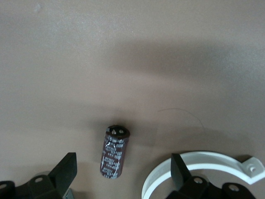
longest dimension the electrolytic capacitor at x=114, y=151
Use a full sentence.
From one end to the other, the electrolytic capacitor at x=114, y=151 is roughly 6.7 centimetres.
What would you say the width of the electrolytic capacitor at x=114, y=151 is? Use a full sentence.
Side to side, the width of the electrolytic capacitor at x=114, y=151 is about 2.8 centimetres.
